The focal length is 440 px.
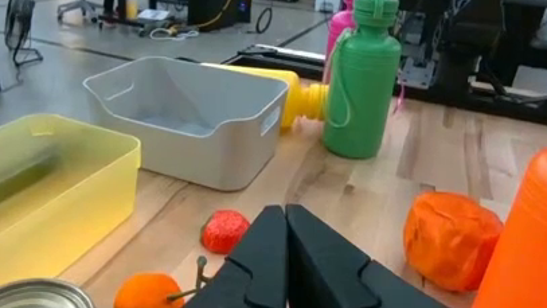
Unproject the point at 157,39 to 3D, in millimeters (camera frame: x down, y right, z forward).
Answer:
(-1152, -1168, 4300)

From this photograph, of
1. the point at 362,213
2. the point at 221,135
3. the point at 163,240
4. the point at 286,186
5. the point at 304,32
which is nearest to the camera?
the point at 163,240

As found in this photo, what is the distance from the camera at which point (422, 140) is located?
583 mm

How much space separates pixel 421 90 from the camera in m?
0.719

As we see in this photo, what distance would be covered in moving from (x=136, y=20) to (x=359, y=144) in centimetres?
456.3

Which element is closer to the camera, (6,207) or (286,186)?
(6,207)

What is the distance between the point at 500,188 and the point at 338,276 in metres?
0.480

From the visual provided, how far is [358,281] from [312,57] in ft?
2.669

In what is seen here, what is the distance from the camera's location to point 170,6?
5.076 metres

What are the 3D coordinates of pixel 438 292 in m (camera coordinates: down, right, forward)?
(0.104, 0.123, 0.335)

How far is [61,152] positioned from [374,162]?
13.32 inches

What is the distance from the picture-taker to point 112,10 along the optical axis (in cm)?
454.0

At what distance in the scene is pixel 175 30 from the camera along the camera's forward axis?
15.069 feet

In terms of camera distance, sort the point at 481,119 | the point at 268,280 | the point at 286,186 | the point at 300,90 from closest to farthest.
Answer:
1. the point at 268,280
2. the point at 286,186
3. the point at 300,90
4. the point at 481,119

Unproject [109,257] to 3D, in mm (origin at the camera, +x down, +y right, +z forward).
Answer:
(80, -128, 332)

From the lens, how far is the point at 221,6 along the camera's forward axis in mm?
4792

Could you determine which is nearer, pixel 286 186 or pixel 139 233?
pixel 139 233

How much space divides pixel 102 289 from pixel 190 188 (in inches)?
5.68

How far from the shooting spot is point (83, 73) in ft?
10.853

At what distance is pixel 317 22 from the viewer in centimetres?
542.7

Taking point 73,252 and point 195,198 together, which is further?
point 195,198

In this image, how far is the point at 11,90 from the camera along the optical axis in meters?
2.888

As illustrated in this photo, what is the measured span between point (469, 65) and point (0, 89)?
10.262 ft
